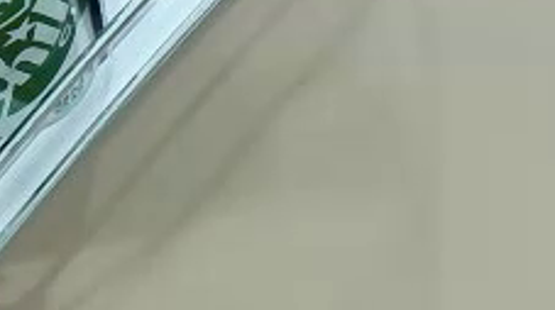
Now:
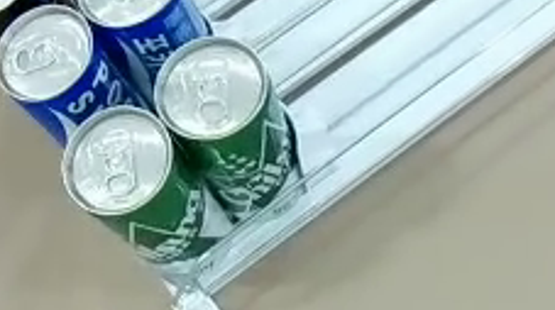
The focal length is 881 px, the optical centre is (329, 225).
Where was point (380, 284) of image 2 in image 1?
[274, 201]
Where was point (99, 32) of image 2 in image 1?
out of view
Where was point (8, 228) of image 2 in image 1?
out of view
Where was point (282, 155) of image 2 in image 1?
out of view
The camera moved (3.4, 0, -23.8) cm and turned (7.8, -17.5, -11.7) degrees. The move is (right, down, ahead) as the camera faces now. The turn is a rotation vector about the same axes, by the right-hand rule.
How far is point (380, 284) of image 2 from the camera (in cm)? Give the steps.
Same point in image 1: (274, 201)
Lens distortion: small
Without the rotation = (274, 201) rotated by (-7.8, 17.5, 11.7) degrees = (540, 340)
Shift in x = 540 - 380 = 160 px
Pixels from centre = 540 - 329 = 211 px
Depth = (focal length · move right - pixels from centre · move ahead) / shift = (881 · 3.4 - 211 · (-23.8)) / 160 = (2995.4 - (-5021.8)) / 160 = 8017.2 / 160 = 50.1 cm
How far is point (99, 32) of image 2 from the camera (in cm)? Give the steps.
Same point in image 1: out of view, so can't triangulate
Depth by eye ≈ 41.3 cm
